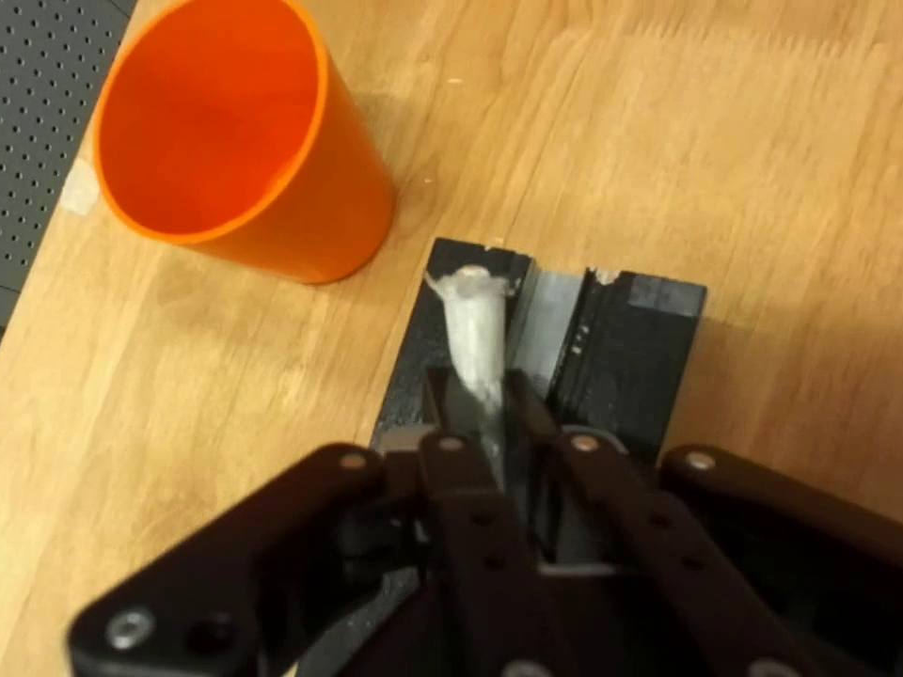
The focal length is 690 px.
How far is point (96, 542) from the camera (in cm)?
28.1
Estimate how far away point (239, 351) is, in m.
0.27
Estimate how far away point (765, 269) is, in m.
0.21
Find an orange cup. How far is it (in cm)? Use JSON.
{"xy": [242, 172], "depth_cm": 25.9}
